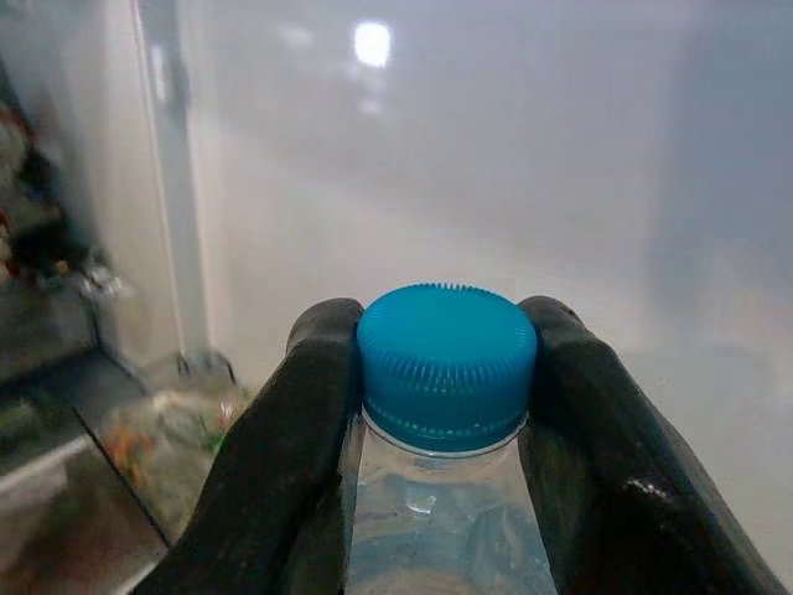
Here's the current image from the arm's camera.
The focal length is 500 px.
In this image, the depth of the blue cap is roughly 7.5 centimetres.
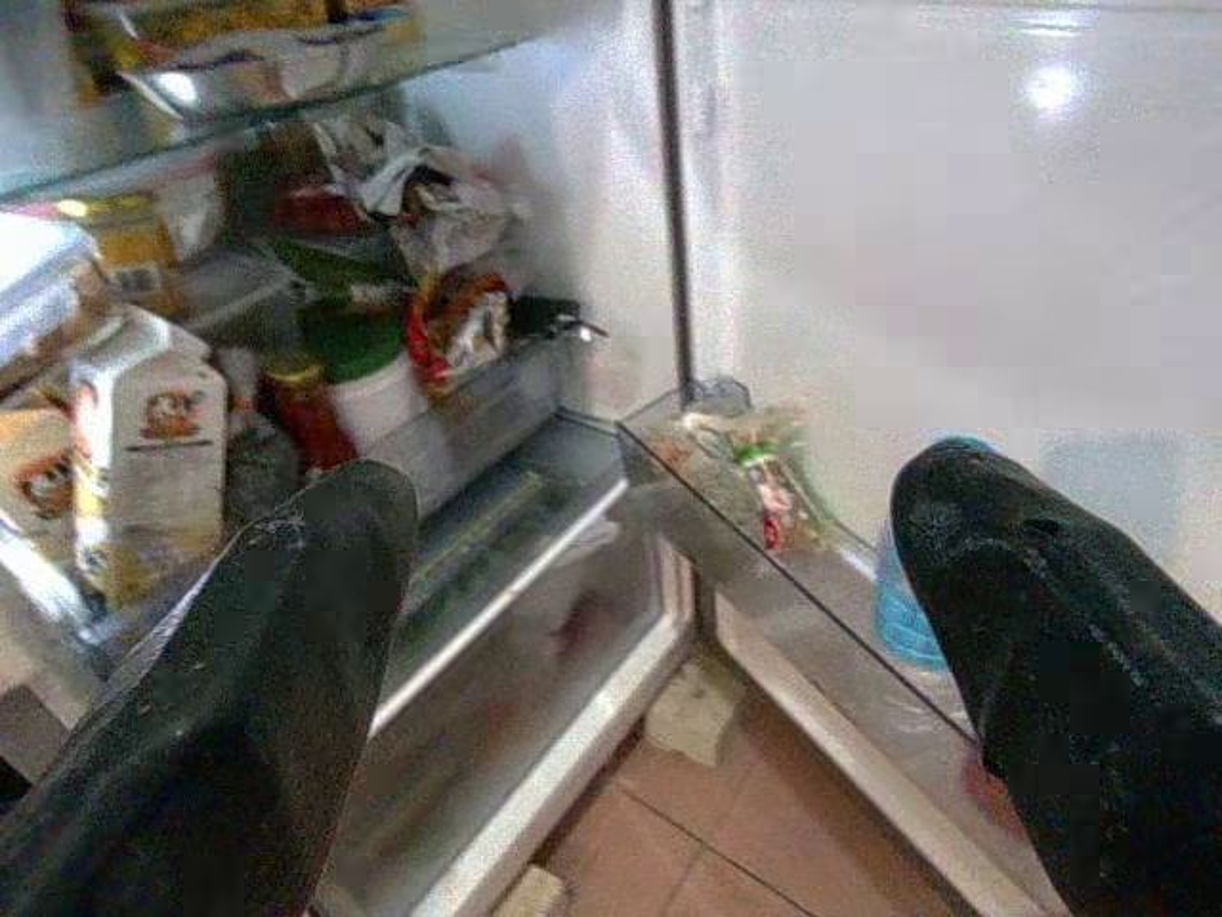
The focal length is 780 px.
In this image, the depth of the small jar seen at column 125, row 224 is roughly 55.4 centimetres.
